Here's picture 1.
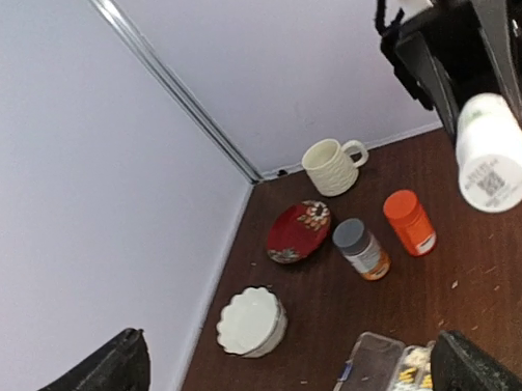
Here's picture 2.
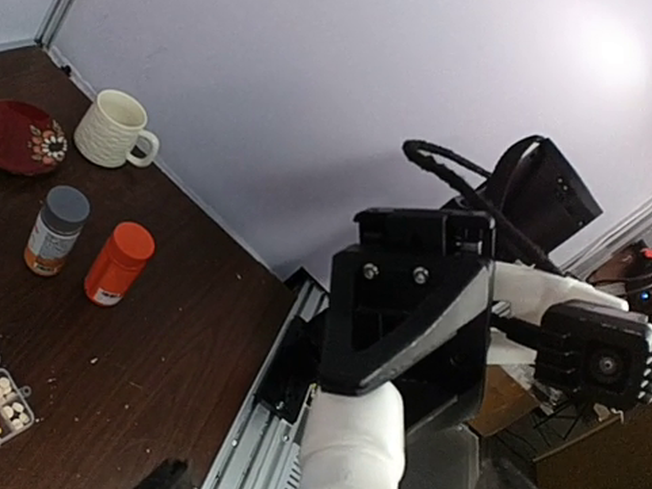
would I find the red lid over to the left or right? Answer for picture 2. left
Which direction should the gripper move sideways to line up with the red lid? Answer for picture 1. right
